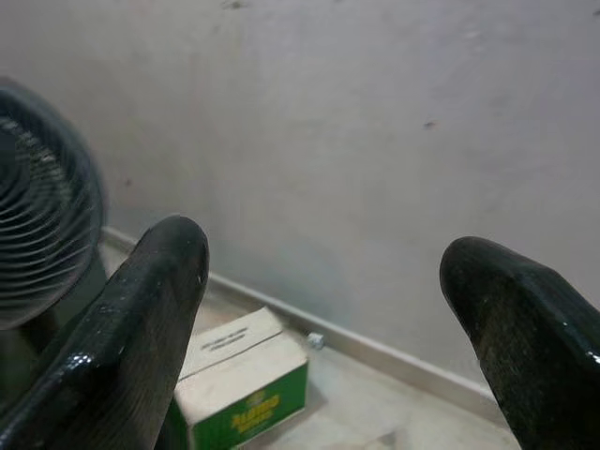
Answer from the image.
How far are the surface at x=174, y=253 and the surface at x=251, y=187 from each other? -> 0.868 metres
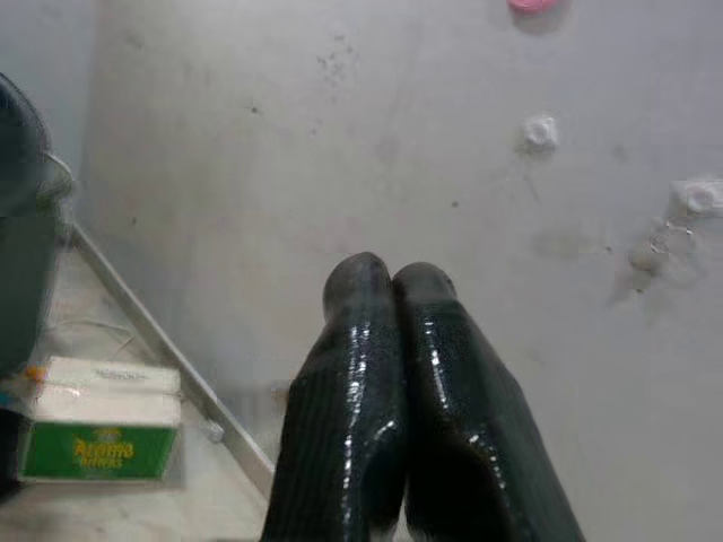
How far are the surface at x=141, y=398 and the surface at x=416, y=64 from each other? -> 0.923 metres
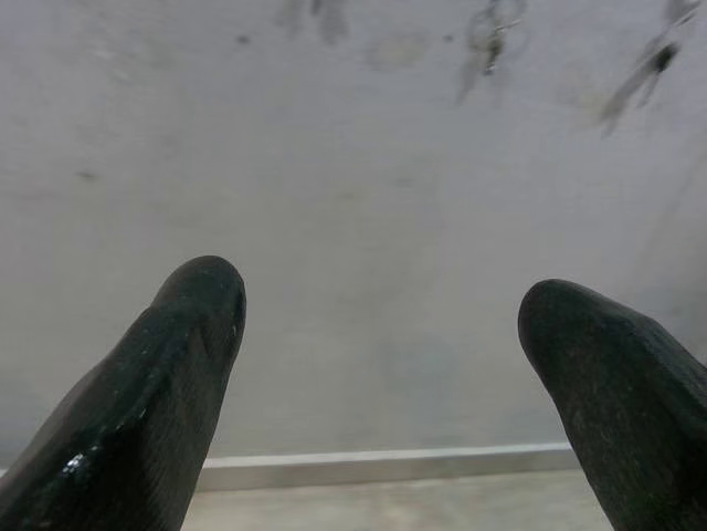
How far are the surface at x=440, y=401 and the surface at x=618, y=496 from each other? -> 0.882 metres
